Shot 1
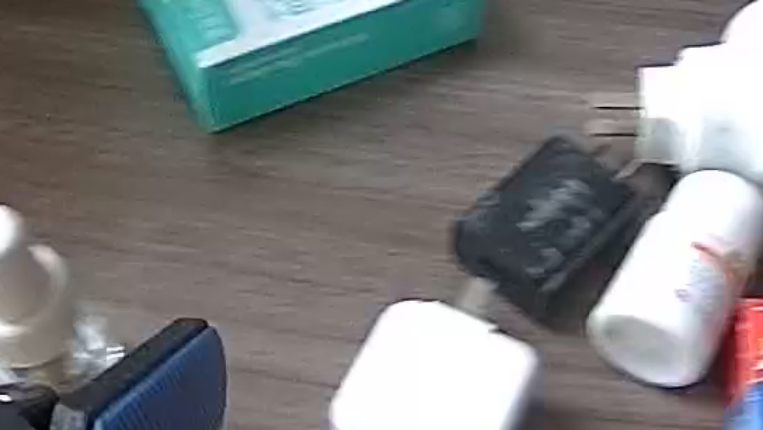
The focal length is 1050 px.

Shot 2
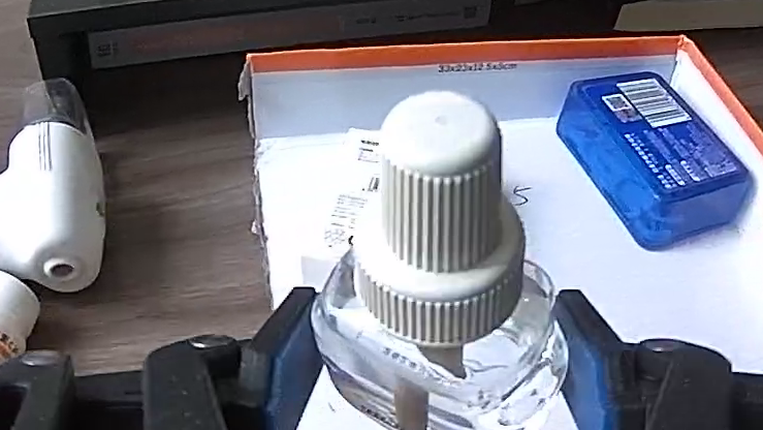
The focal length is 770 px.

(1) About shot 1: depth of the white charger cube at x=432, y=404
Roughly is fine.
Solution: About 241 mm.
